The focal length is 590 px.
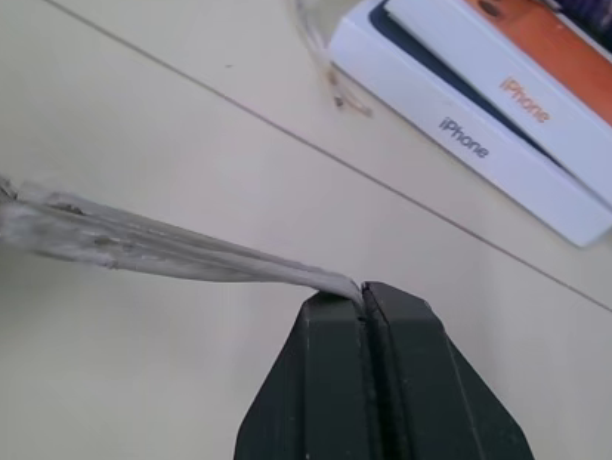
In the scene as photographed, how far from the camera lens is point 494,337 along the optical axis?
26.6cm

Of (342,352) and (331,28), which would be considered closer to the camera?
(342,352)

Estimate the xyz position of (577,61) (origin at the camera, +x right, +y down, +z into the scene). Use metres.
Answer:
(0.148, -0.092, 0.324)

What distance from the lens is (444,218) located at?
0.298m

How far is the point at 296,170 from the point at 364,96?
0.075 meters

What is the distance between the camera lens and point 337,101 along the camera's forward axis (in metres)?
0.311

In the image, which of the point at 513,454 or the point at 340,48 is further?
the point at 340,48

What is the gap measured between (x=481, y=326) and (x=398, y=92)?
5.23 inches

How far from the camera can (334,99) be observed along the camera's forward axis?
12.31 inches

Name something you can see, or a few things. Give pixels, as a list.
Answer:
- clear pull cord (161, 247)

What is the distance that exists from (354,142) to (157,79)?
10.0cm

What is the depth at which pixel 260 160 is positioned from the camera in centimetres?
26.8

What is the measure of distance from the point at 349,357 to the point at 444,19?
273 mm

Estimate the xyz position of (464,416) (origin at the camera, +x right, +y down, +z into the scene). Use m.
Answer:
(0.018, 0.021, 0.064)

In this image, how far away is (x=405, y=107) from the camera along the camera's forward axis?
321 millimetres

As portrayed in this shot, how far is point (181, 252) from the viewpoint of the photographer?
0.295ft

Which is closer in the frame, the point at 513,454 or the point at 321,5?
the point at 513,454

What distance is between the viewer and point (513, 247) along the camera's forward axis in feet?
1.004
